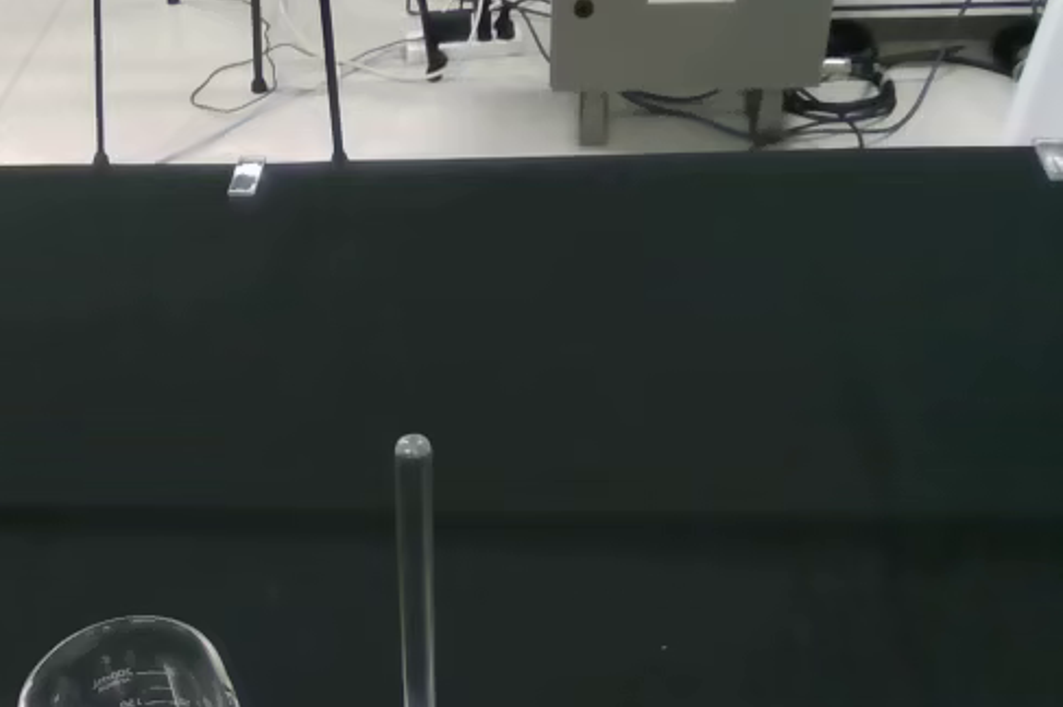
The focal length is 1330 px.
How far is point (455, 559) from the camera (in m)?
0.604
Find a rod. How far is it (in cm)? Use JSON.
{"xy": [411, 452], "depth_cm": 28.5}
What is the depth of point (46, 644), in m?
0.584
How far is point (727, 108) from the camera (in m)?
2.415
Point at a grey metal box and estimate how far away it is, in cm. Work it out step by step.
Location: (754, 38)
Edge pixels: (553, 36), (826, 36)
Apparent size = 826 - 553 = 273 px
Actual size: about 43.4 cm
Distance from the camera = focal length * actual size / apparent size = 1330 * 43.4 / 273 = 211.4 cm
